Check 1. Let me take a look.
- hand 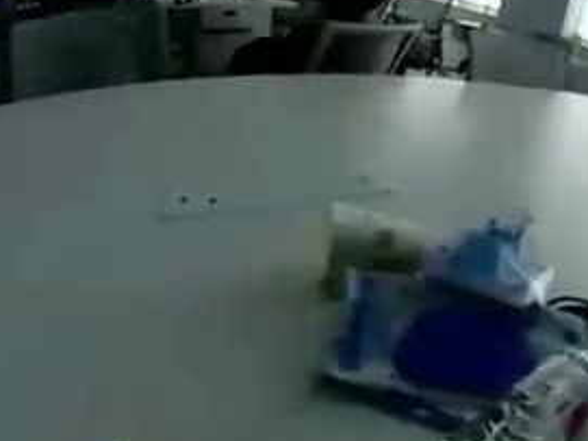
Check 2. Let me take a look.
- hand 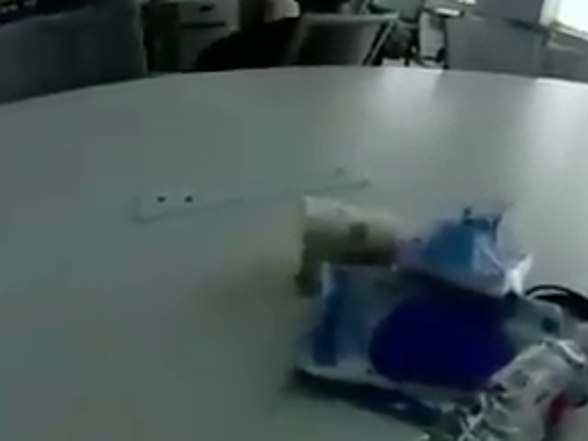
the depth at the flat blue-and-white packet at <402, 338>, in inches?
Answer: 13.7 inches from the camera.
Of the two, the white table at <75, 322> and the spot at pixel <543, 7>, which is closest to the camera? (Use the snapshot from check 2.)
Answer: The white table at <75, 322>, I think.
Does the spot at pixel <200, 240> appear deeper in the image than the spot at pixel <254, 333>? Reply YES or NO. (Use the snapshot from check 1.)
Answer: YES.
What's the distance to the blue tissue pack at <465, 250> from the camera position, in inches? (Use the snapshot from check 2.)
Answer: Its depth is about 14.4 inches.
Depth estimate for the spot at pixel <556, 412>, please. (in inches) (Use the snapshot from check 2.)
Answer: Maybe 10.0 inches.
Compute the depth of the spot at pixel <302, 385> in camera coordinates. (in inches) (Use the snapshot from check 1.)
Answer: Looks like 13.2 inches.
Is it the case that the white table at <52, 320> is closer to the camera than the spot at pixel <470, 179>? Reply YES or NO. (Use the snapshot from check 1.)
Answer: YES.
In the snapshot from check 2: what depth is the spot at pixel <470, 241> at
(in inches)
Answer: Estimated at 14.3 inches.
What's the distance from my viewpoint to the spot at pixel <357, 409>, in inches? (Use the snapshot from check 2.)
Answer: 12.5 inches.
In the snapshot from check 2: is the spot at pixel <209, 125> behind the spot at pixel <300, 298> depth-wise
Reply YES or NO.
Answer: YES.
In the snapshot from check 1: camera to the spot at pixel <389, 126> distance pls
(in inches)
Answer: The spot at pixel <389, 126> sits about 30.7 inches away.
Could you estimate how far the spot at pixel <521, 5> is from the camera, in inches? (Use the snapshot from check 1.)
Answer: 106.9 inches, roughly.
